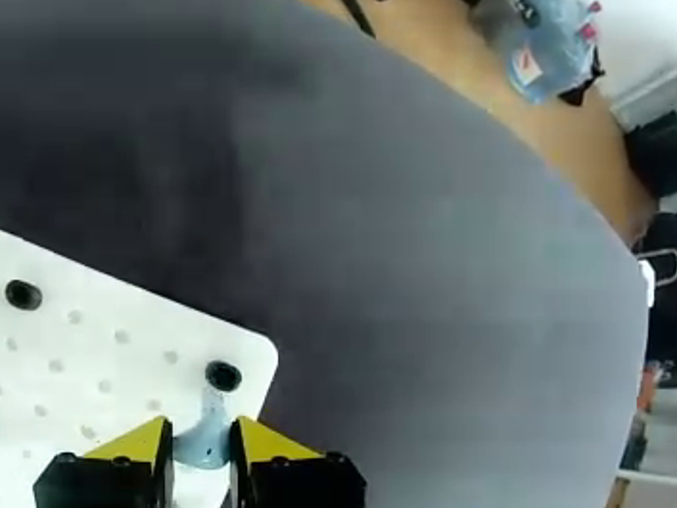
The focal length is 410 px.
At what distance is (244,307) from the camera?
0.158 meters

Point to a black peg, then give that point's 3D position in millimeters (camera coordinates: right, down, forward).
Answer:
[223, 378], at (-40, 45, 137)

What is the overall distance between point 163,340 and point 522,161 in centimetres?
24.7

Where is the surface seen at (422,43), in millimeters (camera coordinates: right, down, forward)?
(365, -773, 1363)

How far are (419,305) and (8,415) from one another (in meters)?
0.185

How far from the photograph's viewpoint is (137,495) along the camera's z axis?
63mm

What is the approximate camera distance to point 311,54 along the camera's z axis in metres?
0.199

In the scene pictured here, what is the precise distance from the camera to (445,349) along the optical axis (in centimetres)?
19.8

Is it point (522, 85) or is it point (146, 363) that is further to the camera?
point (522, 85)

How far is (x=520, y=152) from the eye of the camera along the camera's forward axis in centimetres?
25.9

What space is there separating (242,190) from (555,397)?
9.33 inches

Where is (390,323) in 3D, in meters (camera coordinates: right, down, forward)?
(0.025, 0.031, 0.186)

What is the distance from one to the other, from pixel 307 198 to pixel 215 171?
0.042 meters

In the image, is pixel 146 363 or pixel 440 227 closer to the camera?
pixel 146 363

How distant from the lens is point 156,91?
15.9 cm

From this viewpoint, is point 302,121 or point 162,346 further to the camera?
point 302,121

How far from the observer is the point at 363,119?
7.97 inches

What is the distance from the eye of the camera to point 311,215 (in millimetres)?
178

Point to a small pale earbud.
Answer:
(200, 453)
